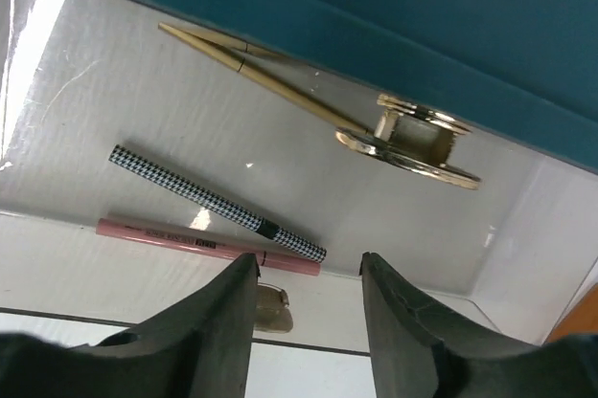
State whether the thin pink pencil at (161, 238) appears to the right or left of the fingertips in the image. left
Is the houndstooth pencil at (125, 159) placed to the right of the hand? nope
